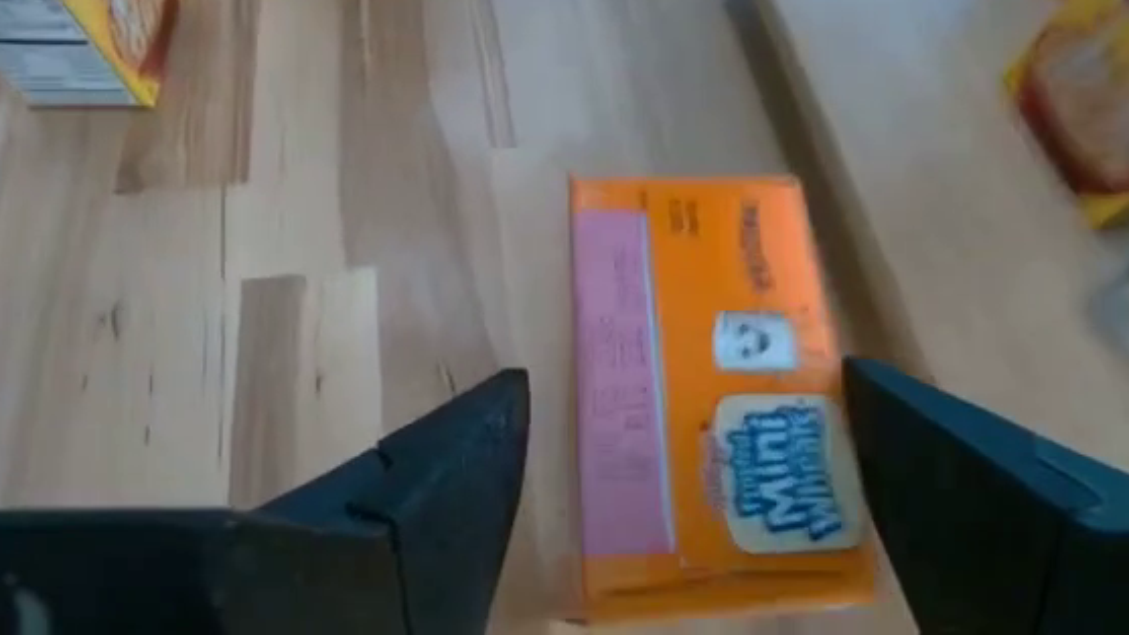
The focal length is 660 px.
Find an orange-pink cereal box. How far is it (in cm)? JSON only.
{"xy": [716, 392], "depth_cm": 9.9}
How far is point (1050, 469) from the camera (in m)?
0.067
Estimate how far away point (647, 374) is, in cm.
9.9
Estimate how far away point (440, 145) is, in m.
0.263
